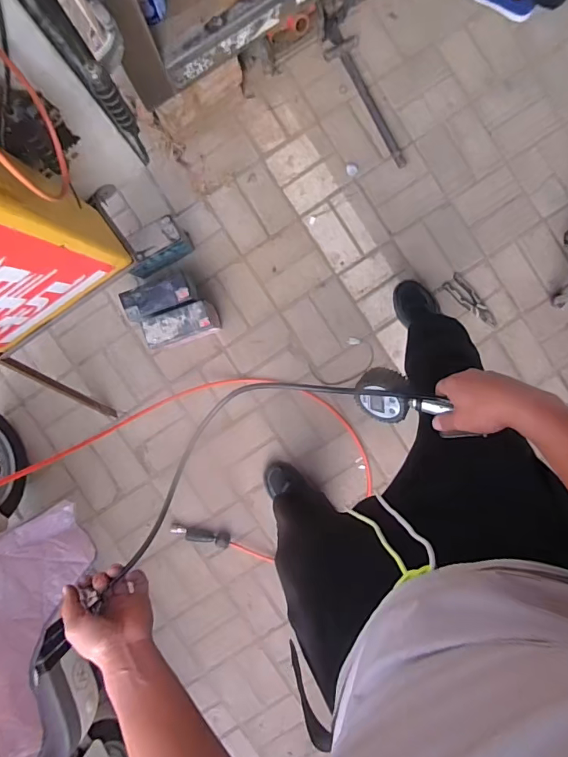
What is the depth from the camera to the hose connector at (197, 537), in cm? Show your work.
Edges: (170, 528), (231, 540)
Real span across the line of sight ≈ 18.7 cm
Span in the image = √((231 - 170)² + (540 - 528)²) = 62 px
Focal length ≈ 450 px
Depth = focal length × real span / span in the image = 450 × 18.7 / 62 = 135.7 cm
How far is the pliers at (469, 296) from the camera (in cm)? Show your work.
Edges: (448, 280), (496, 325)
Real span across the line of sight ≈ 19.1 cm
Span in the image = √((496 - 448)² + (325 - 280)²) = 66 px
Depth = focal length × real span / span in the image = 450 × 19.1 / 66 = 130.2 cm
